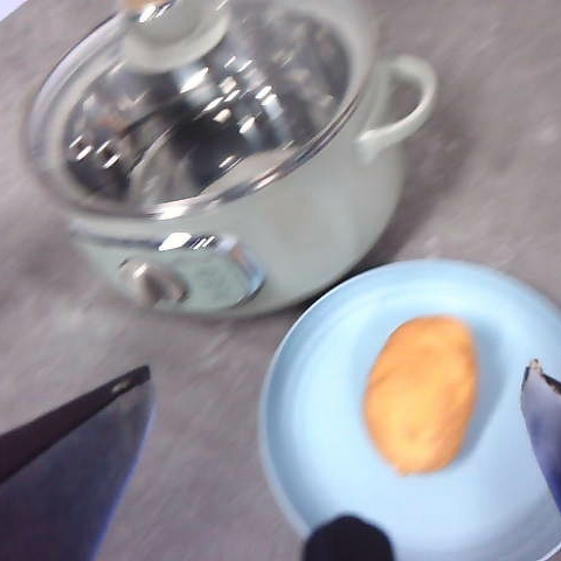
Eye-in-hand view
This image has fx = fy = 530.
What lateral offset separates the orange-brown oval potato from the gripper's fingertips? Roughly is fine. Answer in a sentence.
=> Lining my fingers up with the orange-brown oval potato takes a sideways move of 43 mm right.
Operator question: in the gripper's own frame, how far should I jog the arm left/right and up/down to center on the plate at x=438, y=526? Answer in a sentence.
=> In gripper coordinates, pointing the fingers straight at the plate at x=438, y=526 calls for a shift of 56 mm right and 164 mm down.
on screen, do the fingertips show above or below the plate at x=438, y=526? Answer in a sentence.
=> In the 2D image, the fingertips are above the plate at x=438, y=526.
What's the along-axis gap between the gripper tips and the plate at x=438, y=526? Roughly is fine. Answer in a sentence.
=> The forward offset of the plate from the gripper's fingertips along the gripper's pointing direction is 111 mm.
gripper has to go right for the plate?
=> yep
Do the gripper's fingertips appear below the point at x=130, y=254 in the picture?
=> Yep.
